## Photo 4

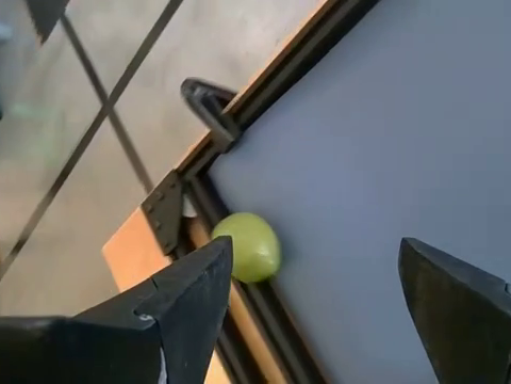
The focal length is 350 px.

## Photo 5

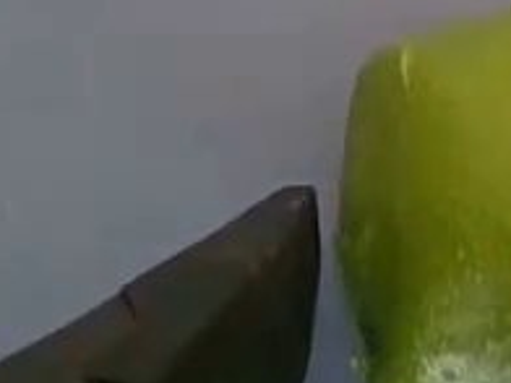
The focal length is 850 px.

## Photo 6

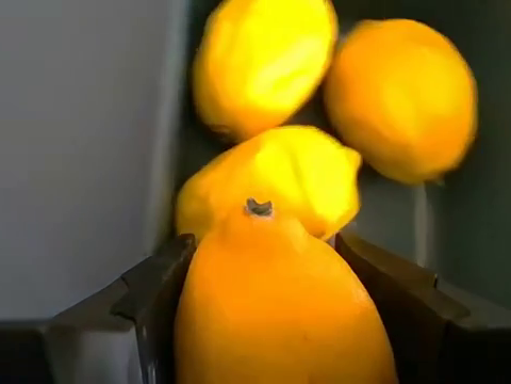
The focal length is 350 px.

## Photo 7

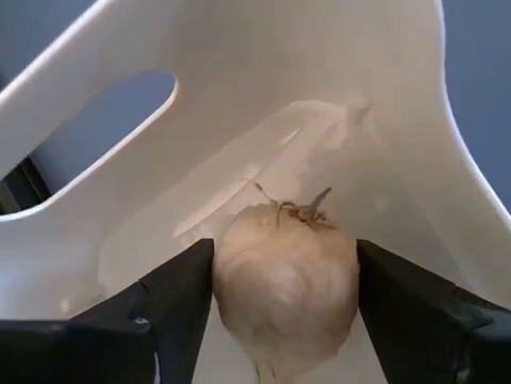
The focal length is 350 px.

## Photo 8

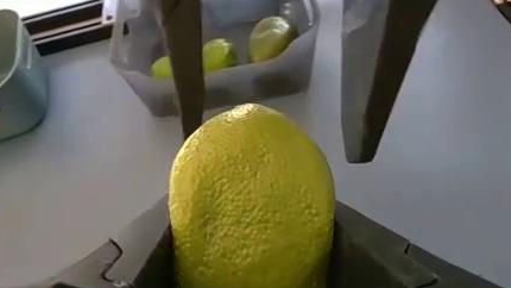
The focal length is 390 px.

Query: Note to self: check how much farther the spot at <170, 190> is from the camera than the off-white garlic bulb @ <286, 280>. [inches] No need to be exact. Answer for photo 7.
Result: 2 in
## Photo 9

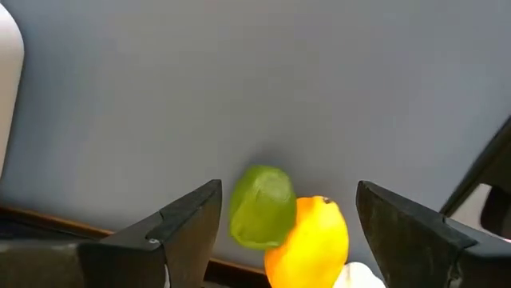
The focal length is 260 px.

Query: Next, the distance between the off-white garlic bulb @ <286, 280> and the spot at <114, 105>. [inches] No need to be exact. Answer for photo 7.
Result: 4 in
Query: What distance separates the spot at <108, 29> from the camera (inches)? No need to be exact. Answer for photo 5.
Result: 5 in
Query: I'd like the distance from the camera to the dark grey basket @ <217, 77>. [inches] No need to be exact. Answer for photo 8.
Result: 14 in
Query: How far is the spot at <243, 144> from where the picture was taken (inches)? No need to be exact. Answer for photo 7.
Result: 5 in
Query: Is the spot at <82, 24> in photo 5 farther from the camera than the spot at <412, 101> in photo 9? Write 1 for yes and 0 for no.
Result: 0
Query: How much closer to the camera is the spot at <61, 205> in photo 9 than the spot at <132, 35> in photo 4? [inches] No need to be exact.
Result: 63 in
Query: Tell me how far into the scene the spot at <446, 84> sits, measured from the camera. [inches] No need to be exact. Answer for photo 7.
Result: 5 in
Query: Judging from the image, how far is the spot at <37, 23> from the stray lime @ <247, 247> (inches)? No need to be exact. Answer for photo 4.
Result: 108 in
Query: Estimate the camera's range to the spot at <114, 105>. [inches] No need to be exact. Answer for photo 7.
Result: 6 in
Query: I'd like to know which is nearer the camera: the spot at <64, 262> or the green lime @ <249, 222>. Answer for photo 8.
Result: the green lime @ <249, 222>
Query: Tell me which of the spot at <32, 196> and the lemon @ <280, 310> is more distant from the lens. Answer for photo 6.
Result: the spot at <32, 196>
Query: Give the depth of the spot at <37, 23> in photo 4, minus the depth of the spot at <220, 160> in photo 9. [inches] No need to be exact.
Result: 85 in
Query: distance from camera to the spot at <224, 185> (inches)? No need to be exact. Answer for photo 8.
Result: 3 in
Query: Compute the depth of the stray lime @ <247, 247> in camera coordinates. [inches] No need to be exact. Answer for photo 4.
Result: 10 in
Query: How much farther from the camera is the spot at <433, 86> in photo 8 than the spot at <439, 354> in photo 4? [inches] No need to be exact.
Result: 12 in
